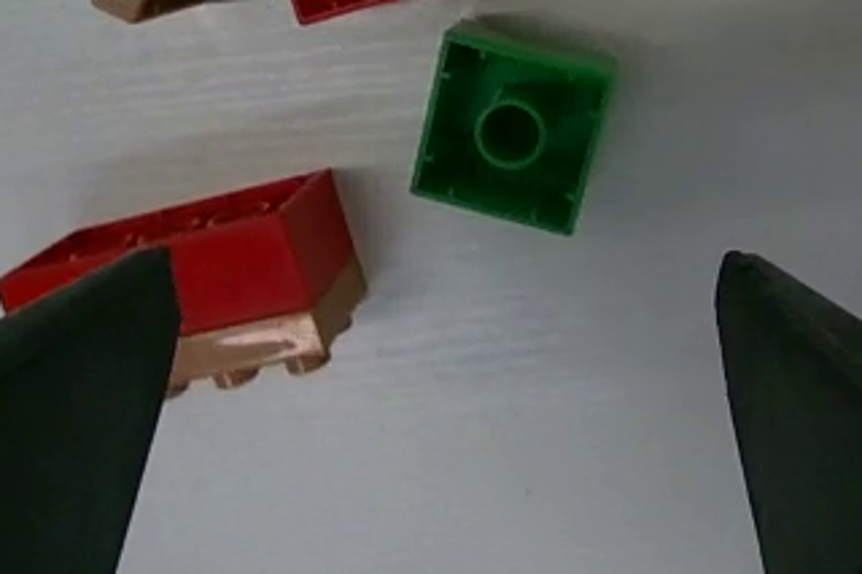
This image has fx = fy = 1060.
Prompt: Tell me if the green lego at pixel <518, 111> is on the right or left side of the gripper as shown in the photo.
Response: right

Prompt: Keeping the red-on-tan lego at pixel <265, 262> where it is, which way must the green lego at pixel <518, 111> be moved to reach it, right or left?
Response: left

Prompt: If the robot picked up the red-on-tan lego at pixel <265, 262> and carried it over to the green lego at pixel <518, 111>, would it move up or down in the image?
Response: up

Prompt: Would going 10 centimetres forward take the gripper's fingertips beyond the green lego at pixel <518, 111>?
Response: yes

